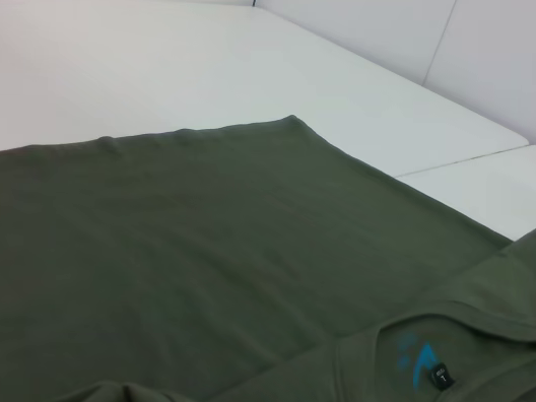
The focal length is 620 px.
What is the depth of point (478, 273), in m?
0.473
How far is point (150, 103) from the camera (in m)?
0.648
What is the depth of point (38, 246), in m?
0.388
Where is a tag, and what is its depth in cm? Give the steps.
Location: (441, 378)
Endpoints: (435, 367), (447, 388)
Apparent span = √((447 − 435)² + (388 − 367)²) = 24 px
Actual span ≈ 1.4 cm
Distance = focal length × actual span ÷ apparent span = 620 × 1.4 ÷ 24 = 36.2 cm
